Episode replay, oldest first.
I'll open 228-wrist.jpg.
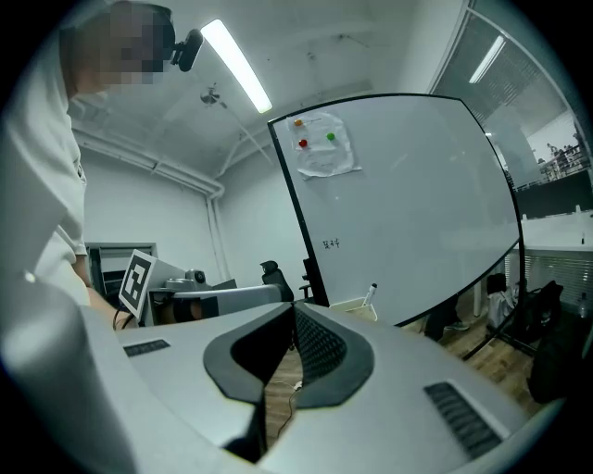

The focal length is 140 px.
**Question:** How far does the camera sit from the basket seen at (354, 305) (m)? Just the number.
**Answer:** 0.39

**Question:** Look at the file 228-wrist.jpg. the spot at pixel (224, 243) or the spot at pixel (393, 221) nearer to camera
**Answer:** spot at pixel (393, 221)

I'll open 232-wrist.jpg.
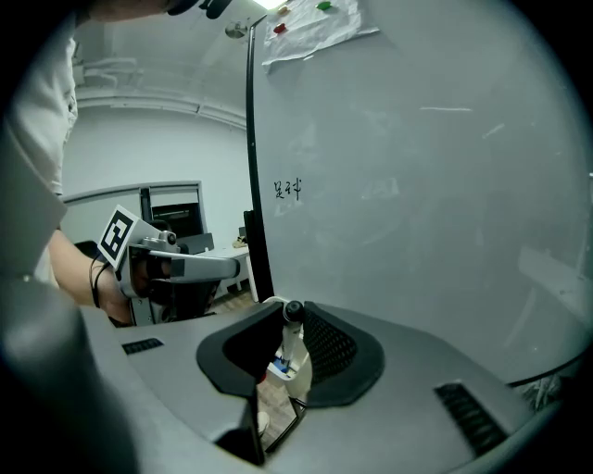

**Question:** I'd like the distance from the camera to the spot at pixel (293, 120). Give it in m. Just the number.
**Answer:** 0.16

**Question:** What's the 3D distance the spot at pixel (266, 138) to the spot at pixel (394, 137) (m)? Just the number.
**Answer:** 0.18

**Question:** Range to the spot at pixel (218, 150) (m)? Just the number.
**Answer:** 1.90

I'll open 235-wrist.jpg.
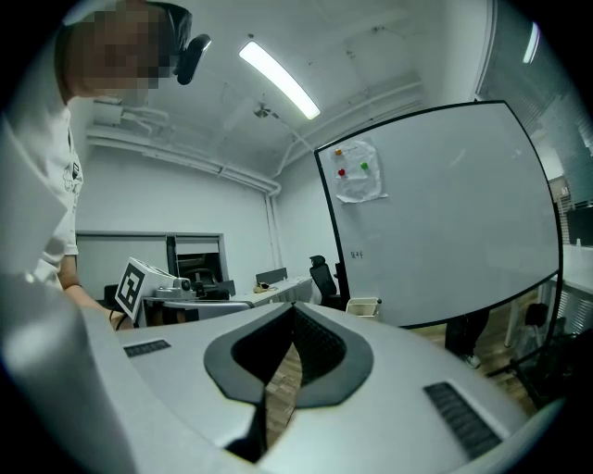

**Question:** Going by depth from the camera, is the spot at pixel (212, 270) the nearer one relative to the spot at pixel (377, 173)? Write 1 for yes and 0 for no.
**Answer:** 0

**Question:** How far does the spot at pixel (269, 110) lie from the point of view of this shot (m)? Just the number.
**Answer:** 1.27

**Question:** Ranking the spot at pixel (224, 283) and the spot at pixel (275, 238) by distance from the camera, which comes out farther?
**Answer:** spot at pixel (275, 238)

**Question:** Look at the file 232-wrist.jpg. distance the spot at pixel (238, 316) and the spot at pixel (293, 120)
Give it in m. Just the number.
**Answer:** 0.23

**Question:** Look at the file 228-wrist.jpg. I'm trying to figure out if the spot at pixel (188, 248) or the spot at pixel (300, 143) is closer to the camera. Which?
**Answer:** spot at pixel (300, 143)

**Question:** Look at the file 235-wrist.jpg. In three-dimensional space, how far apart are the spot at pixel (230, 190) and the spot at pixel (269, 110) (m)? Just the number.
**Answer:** 1.64

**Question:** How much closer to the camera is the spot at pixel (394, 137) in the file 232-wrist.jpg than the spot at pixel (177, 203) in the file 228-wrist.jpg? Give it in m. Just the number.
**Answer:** 1.77

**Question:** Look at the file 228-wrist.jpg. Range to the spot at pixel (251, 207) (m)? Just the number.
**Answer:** 2.58

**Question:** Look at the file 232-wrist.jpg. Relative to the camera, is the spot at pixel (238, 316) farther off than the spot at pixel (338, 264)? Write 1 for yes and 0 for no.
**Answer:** 0

